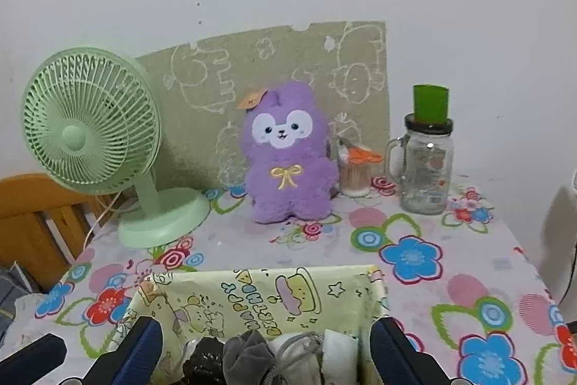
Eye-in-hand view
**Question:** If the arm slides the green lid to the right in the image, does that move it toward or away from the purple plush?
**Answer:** away from

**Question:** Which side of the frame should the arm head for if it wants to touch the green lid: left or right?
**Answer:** right

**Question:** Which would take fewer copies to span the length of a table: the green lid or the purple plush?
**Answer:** the purple plush

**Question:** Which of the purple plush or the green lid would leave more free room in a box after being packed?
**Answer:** the green lid

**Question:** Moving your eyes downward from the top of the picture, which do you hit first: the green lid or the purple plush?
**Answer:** the green lid

